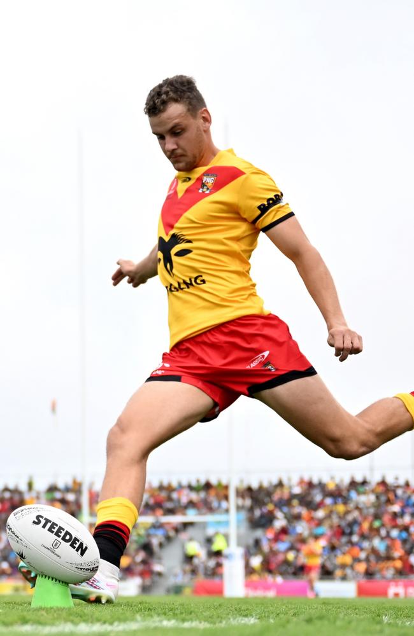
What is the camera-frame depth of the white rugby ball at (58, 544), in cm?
516.8
